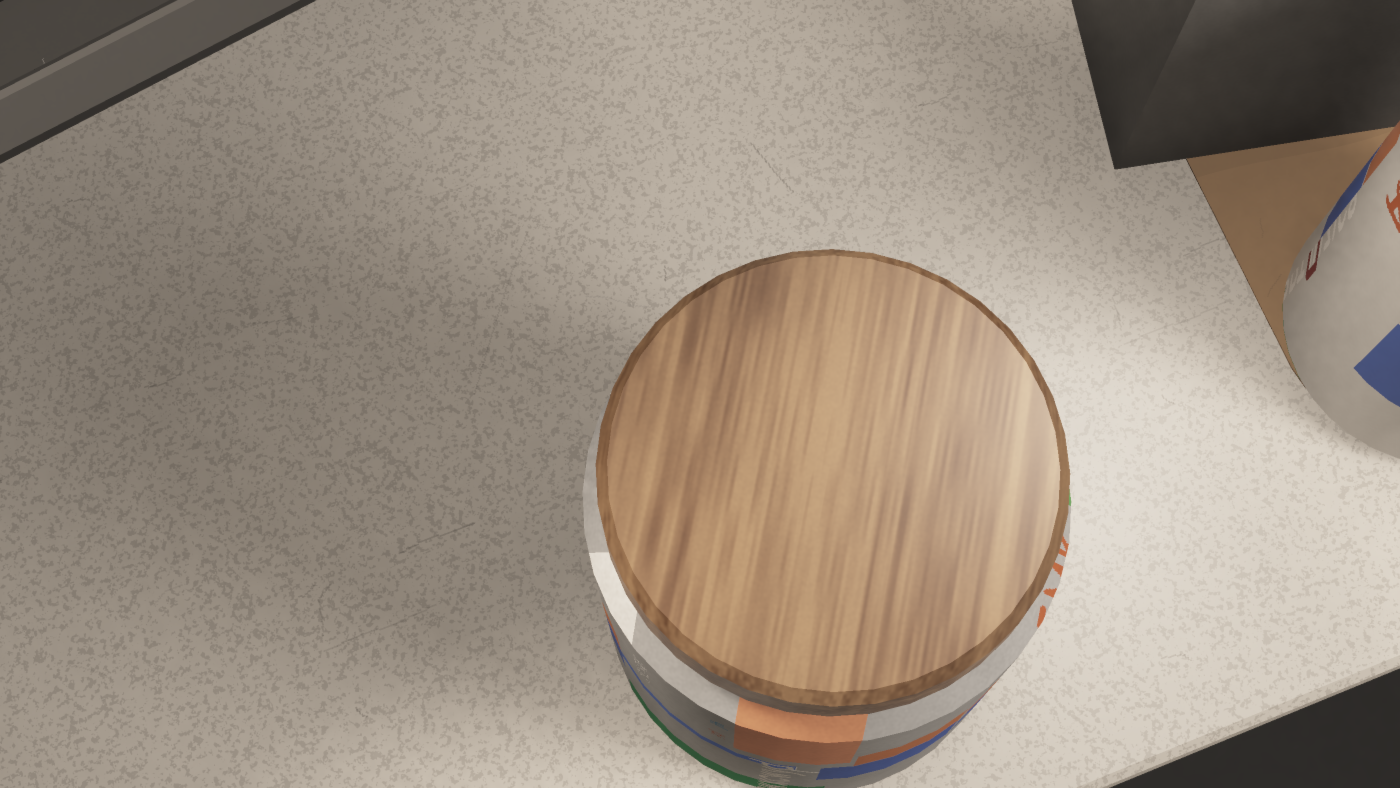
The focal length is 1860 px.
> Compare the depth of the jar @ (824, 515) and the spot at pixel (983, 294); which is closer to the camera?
the jar @ (824, 515)
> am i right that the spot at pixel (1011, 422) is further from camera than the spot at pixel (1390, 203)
no
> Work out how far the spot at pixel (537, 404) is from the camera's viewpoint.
approximately 42.4 cm
